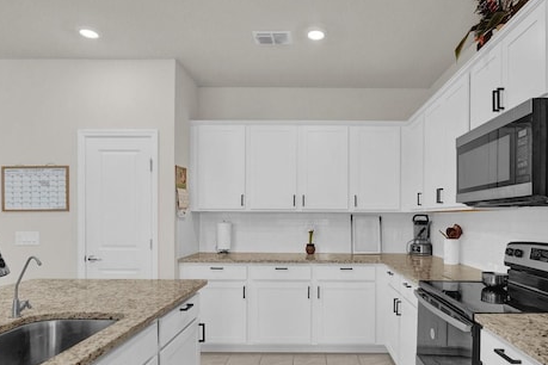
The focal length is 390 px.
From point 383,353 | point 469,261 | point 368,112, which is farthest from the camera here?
point 368,112

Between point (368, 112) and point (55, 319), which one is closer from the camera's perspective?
point (55, 319)

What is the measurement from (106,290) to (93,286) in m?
0.16

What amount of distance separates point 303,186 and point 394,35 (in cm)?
166

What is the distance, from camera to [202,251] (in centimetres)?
442

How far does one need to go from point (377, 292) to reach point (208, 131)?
236 cm

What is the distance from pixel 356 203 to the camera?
399 centimetres

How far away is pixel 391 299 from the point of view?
3300 millimetres

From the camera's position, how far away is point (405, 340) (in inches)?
108

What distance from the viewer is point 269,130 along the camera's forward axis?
4.10 m

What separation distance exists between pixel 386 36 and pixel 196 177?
227cm

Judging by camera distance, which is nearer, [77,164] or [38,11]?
[38,11]

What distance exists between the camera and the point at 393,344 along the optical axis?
124 inches

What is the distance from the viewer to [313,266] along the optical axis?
12.1 feet

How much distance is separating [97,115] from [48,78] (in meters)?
0.57

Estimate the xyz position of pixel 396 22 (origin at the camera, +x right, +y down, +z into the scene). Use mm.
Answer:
(912, -1177, 2894)

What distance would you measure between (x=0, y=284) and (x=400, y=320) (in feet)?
12.1

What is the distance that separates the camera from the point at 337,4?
270 cm

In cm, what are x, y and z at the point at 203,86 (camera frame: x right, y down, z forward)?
(-77, -107, 456)

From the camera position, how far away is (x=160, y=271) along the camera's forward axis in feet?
12.1

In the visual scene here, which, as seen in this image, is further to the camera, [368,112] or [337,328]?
[368,112]

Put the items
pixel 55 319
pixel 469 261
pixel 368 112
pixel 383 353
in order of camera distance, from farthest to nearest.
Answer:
pixel 368 112, pixel 383 353, pixel 469 261, pixel 55 319

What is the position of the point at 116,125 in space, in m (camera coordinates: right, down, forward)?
(-1.45, -0.52, 3.83)
